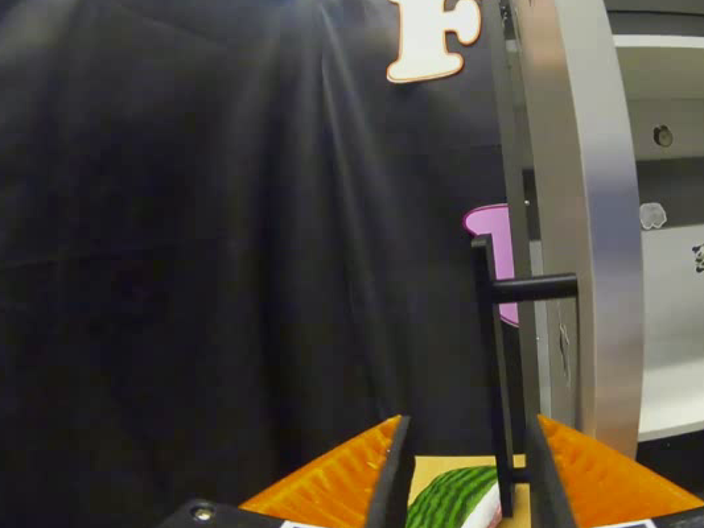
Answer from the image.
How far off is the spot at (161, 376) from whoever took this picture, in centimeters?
Approximately 52.4 centimeters.
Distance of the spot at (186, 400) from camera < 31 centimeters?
No.
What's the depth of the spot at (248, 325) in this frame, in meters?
Around 0.678 meters.
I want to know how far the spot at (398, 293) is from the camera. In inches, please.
Estimated at 36.5 inches.
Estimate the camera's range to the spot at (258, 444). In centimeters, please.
About 64.5 centimeters.
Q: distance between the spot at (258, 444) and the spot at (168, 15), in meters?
~0.788 meters
